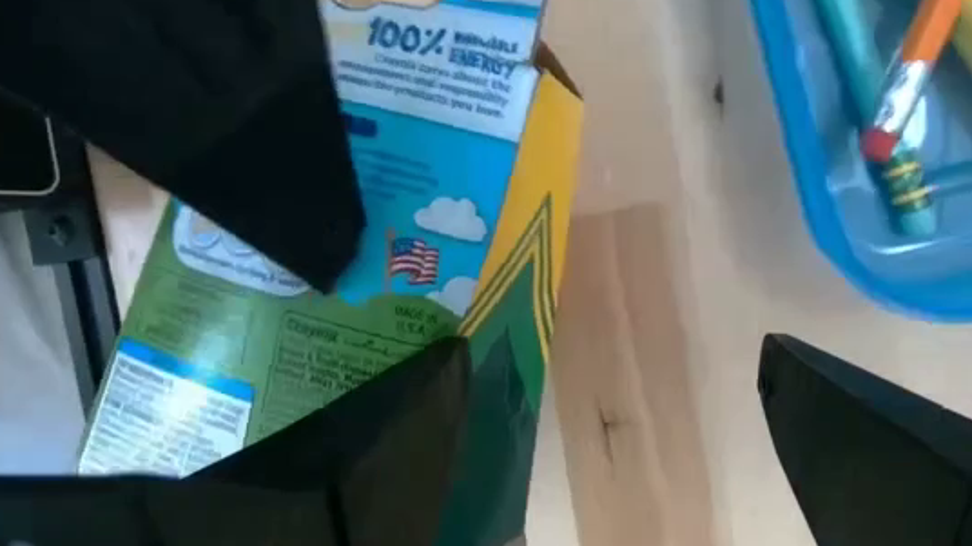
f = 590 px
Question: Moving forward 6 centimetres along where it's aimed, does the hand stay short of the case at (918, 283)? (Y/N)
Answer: N

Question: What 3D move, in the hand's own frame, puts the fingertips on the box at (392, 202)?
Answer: 3.8 centimetres to the left, 3.1 centimetres up and 0.4 centimetres back in the hand's frame.

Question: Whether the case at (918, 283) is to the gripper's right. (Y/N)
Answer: Y

